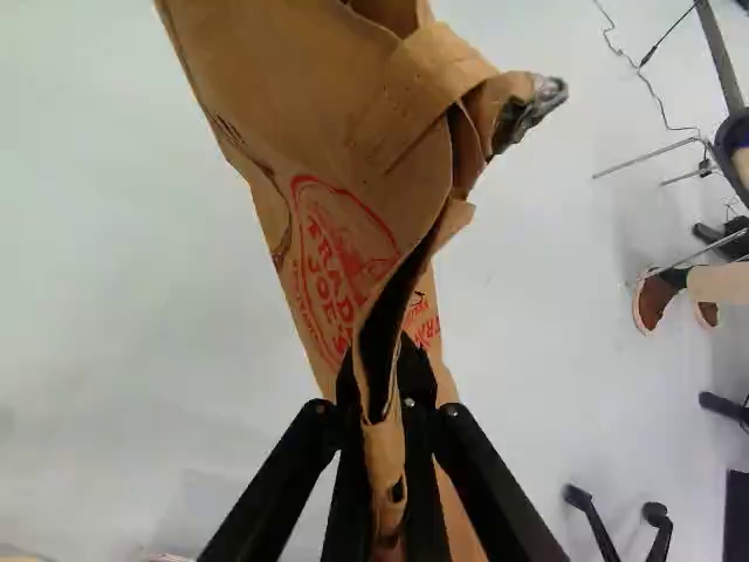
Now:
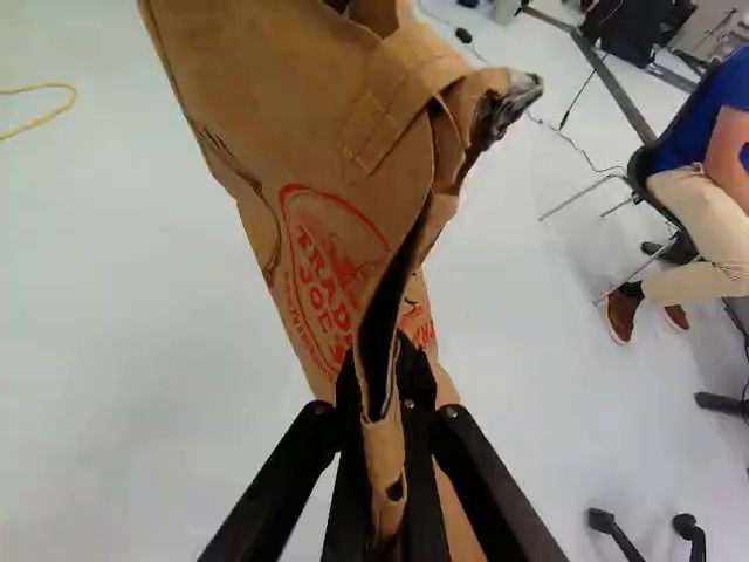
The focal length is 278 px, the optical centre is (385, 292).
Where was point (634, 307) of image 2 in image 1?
[670, 296]
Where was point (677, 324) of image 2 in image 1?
[705, 320]
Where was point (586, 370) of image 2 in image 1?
[601, 355]
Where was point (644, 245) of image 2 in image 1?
[697, 226]
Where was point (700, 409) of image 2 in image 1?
[701, 409]
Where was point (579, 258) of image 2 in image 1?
[625, 231]
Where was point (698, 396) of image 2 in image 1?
[702, 395]
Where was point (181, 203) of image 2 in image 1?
[176, 97]
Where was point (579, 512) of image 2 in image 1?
[559, 486]
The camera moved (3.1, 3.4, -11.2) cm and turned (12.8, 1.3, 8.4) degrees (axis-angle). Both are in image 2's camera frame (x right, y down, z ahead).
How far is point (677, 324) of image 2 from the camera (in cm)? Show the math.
In image 1: (705, 320)
Lens distortion: too large to triangulate
Estimated depth ≈ 142.3 cm
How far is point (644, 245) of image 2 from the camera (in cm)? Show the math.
In image 1: (697, 226)
Lens distortion: too large to triangulate
Estimated depth ≈ 168.6 cm
